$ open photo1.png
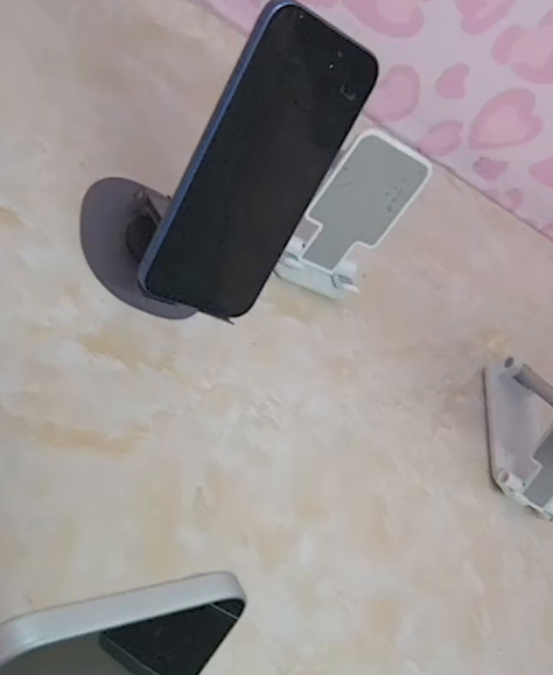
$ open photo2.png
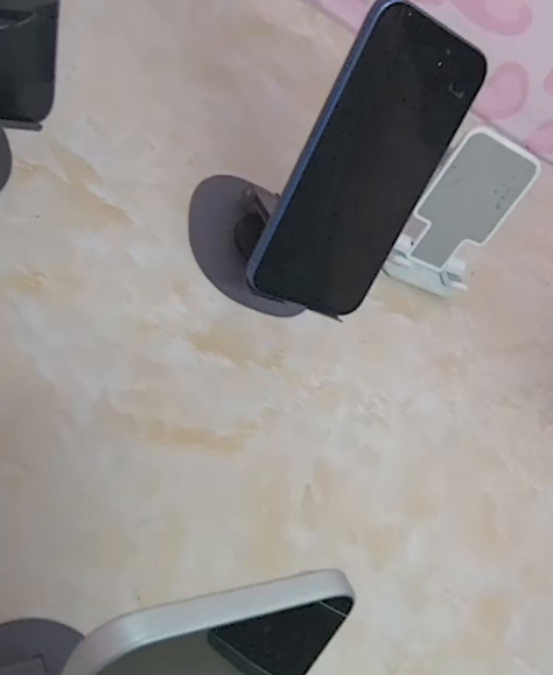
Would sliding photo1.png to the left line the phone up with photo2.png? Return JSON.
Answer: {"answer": "no"}
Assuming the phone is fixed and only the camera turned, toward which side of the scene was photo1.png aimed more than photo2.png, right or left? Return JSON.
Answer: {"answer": "right"}
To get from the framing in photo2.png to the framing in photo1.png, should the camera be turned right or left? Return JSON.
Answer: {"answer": "right"}
